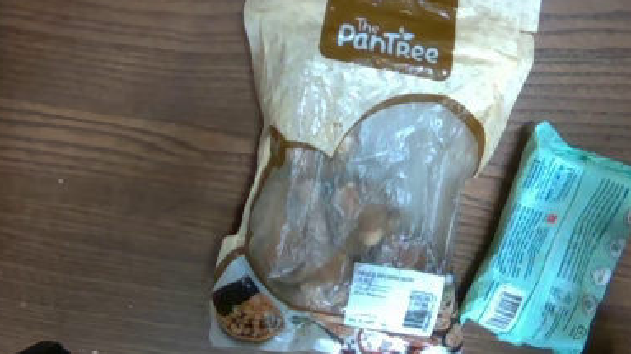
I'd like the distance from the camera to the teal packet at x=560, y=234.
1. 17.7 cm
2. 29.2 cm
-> 2. 29.2 cm
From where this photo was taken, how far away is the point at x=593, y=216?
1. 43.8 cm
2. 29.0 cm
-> 2. 29.0 cm
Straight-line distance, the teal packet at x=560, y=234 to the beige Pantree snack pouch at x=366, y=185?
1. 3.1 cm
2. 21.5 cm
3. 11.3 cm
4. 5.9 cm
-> 3. 11.3 cm
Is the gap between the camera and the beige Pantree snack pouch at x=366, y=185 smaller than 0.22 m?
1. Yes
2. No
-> 2. No
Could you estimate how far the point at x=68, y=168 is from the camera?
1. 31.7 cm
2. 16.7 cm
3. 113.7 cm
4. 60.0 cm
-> 1. 31.7 cm
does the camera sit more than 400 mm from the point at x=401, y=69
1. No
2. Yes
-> 1. No
